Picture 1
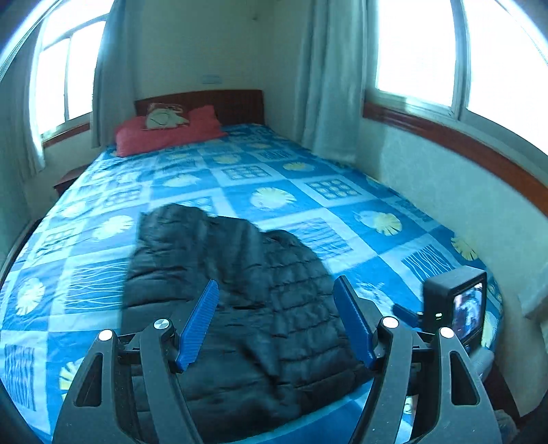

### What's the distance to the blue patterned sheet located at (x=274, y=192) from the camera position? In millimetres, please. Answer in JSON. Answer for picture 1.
{"result_mm": 675}

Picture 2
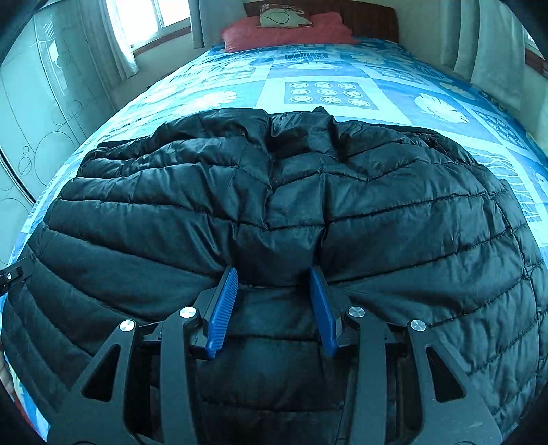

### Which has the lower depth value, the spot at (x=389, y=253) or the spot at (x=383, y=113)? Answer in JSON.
{"result": "spot at (x=389, y=253)"}

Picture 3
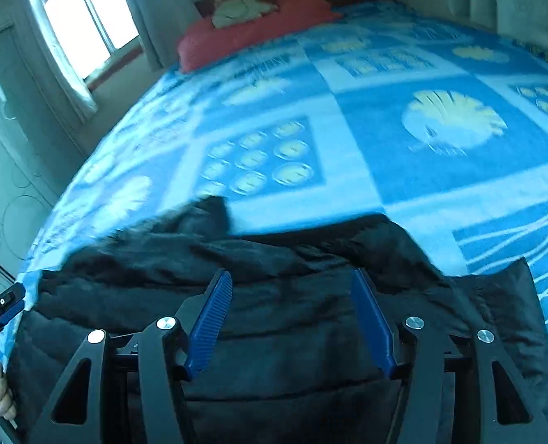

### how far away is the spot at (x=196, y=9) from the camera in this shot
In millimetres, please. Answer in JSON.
{"result_mm": 1051}

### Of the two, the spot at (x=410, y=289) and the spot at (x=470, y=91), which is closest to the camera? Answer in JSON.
{"result": "spot at (x=410, y=289)"}

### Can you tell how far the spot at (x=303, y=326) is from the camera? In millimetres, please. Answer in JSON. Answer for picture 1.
{"result_mm": 289}

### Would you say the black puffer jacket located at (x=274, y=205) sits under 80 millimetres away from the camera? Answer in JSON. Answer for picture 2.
{"result": false}

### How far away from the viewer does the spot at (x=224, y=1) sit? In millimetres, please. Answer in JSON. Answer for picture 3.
{"result_mm": 899}

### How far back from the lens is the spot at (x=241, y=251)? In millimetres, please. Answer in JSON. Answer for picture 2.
{"result_mm": 118}

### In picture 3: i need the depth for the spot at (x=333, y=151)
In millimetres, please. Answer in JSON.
{"result_mm": 256}

